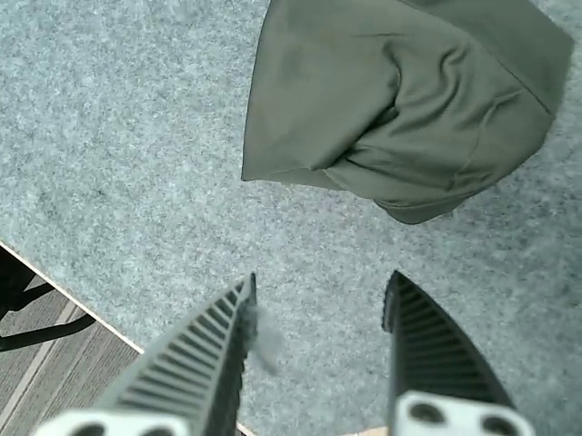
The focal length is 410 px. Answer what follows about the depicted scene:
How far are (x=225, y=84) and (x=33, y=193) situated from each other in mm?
162

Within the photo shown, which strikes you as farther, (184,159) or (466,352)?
(184,159)

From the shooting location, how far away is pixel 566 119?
240 millimetres

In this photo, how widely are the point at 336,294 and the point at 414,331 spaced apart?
170 millimetres

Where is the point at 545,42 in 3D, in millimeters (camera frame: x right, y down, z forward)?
(143, -99, 229)

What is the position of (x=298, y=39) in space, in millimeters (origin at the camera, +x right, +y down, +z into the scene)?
(6, -108, 249)

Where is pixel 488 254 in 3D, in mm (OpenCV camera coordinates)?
(121, 22, 251)

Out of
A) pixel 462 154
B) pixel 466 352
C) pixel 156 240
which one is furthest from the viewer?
pixel 156 240

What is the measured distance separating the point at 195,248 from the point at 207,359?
19.7 centimetres

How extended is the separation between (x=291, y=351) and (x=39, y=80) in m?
0.262

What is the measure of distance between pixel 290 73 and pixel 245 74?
3.6 cm

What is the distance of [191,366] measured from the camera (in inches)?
3.51

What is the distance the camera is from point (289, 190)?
0.270 metres

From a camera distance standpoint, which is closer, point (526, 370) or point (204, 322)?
point (204, 322)

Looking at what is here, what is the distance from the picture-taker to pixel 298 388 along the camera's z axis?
27.6 cm

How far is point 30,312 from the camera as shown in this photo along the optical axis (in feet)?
3.612

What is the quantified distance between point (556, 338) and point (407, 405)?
0.222 meters

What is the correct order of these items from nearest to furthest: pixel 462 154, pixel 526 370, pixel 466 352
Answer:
1. pixel 466 352
2. pixel 462 154
3. pixel 526 370

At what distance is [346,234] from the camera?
266 mm

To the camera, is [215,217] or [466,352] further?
[215,217]

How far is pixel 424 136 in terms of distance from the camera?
0.738 feet

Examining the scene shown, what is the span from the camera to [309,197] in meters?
0.268

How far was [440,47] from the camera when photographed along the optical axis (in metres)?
0.218
